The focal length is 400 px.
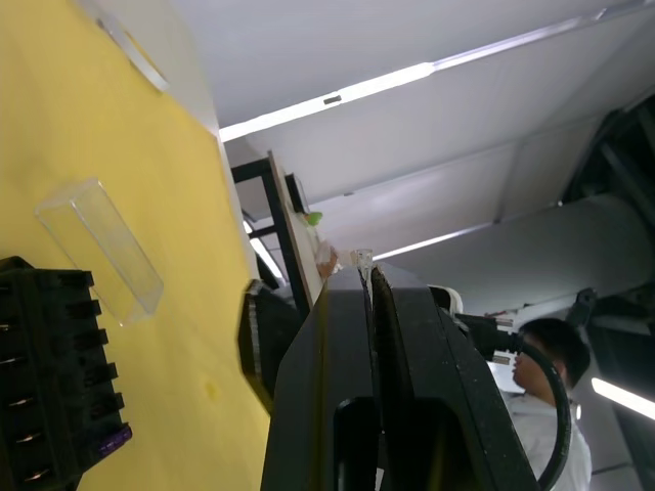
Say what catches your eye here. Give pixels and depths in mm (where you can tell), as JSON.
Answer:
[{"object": "purple fuse", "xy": [107, 442], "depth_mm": 167}, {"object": "clear cover", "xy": [101, 246]}, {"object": "person", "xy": [569, 347]}]

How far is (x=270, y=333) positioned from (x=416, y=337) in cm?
7.7

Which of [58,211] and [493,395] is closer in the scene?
[493,395]

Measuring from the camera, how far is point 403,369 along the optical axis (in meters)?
0.062

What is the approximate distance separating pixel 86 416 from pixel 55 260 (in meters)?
0.089

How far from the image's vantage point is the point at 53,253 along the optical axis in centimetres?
20.8

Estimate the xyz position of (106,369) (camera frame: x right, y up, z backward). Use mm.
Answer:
(-101, -56, -180)

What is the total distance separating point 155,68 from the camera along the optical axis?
0.453 meters

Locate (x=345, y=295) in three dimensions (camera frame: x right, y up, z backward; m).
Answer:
(0.003, -0.009, -0.076)

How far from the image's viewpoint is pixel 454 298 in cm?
19.6

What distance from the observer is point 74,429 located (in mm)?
157

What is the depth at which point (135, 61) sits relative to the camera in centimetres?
39.8

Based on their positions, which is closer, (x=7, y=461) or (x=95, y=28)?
(x=7, y=461)

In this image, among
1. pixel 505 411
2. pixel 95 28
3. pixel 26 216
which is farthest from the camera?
pixel 95 28

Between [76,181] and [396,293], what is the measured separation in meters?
0.240

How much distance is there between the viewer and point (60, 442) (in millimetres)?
152

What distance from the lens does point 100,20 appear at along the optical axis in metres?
0.355

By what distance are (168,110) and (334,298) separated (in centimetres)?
47.1
